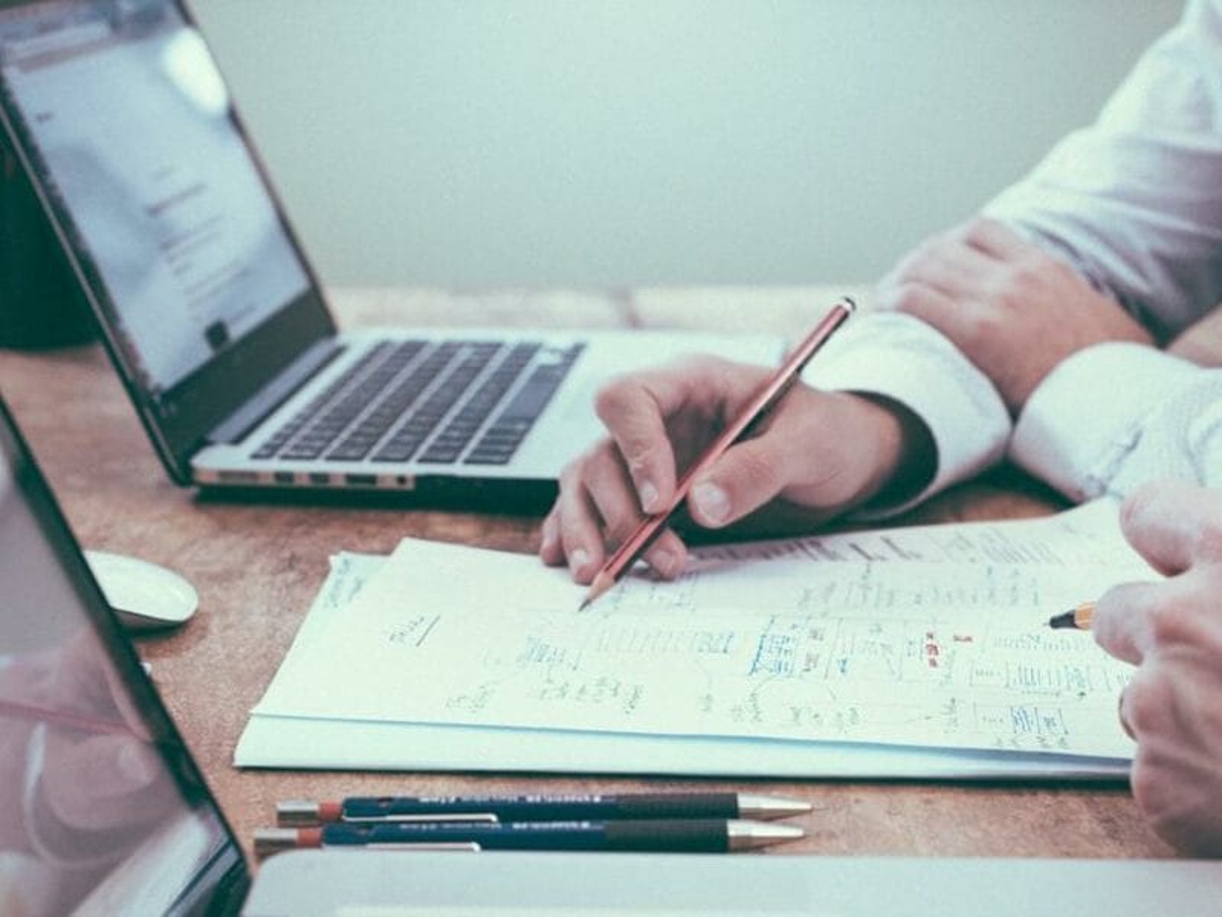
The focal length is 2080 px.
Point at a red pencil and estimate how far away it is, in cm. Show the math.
Location: (718, 447)
Endpoints: (581, 605), (850, 300)
Size in the image = sqrt((850 - 581)^2 + (605 - 300)^2) = 407 px
Actual size: about 14.2 cm
Depth = focal length * actual size / size in the image = 2080 * 14.2 / 407 = 72.6 cm
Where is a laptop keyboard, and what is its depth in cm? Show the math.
Location: (428, 405)
Endpoints: (254, 454), (572, 366)
Size in the image = sqrt((572 - 254)^2 + (454 - 366)^2) = 330 px
Actual size: about 13.4 cm
Depth = focal length * actual size / size in the image = 2080 * 13.4 / 330 = 84.5 cm
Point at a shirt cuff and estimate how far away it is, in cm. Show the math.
Location: (921, 392)
Endpoints: (846, 326), (993, 462)
Size in the image = sqrt((993 - 846)^2 + (462 - 326)^2) = 200 px
Actual size: about 7.8 cm
Depth = focal length * actual size / size in the image = 2080 * 7.8 / 200 = 81.1 cm
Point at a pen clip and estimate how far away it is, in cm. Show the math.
Location: (426, 818)
Endpoints: (344, 819), (498, 818)
Size in the image = sqrt((498 - 344)^2 + (819 - 818)^2) = 154 px
Actual size: about 4.2 cm
Depth = focal length * actual size / size in the image = 2080 * 4.2 / 154 = 56.7 cm
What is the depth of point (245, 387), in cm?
86.0
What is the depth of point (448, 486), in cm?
77.7
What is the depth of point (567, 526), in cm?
71.7
